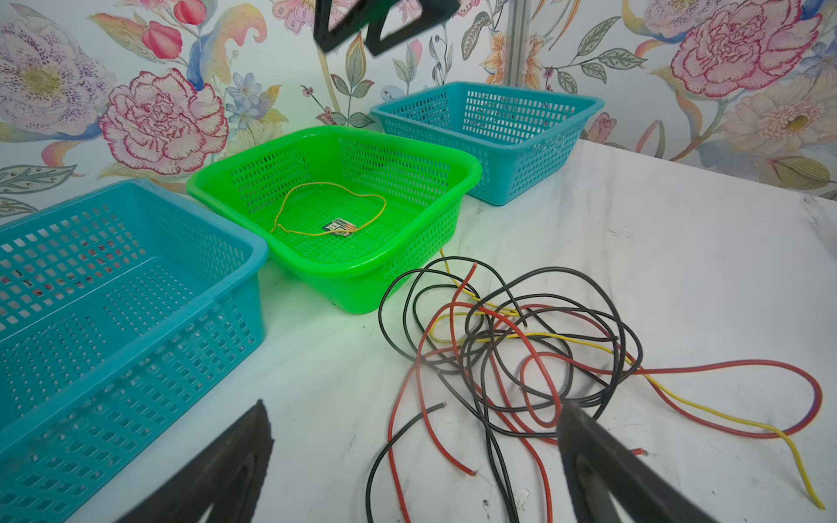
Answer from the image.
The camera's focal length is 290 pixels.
- Ignoring left-right and up-down, how far ahead of the fingers along the gripper's axis is the green basket located at 423,175? Report lengths in centimeters. No need to be exact. Don't use digits.
- Thirty-eight centimetres.
- How far should the end effector advance along its axis to be level with the perforated blue basket located at 132,313? Report lengths in centimeters. No need to be exact. Don't use digits.
- Twenty-three centimetres.
- how far to the small printed tag located at 344,227 from the fingertips
Report lengths in centimeters. No need to be exact. Don't use digits.
- Thirty-eight centimetres.
